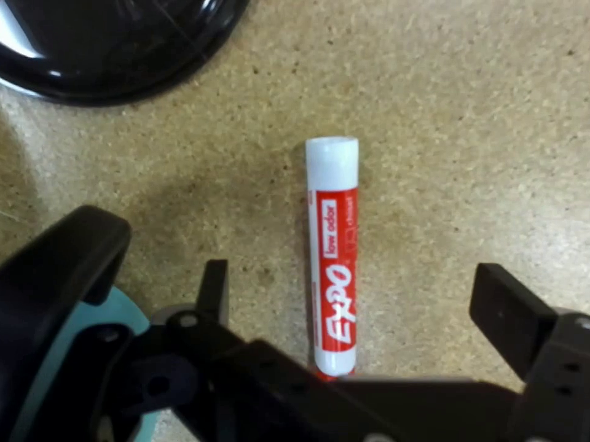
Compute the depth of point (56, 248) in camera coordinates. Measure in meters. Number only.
0.105

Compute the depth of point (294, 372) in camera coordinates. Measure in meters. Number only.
0.089

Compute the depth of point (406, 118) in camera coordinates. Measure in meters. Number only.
0.173

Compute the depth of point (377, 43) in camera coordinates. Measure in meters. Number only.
0.164

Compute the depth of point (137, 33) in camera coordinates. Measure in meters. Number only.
0.148

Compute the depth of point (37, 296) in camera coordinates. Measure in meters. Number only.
0.092

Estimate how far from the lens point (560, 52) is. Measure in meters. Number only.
0.170

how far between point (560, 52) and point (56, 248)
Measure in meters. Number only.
0.180

